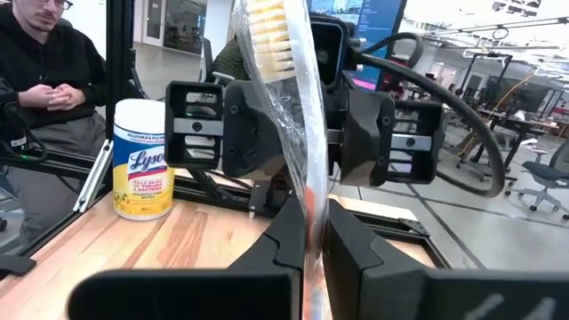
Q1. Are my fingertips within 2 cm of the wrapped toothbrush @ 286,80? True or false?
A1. False

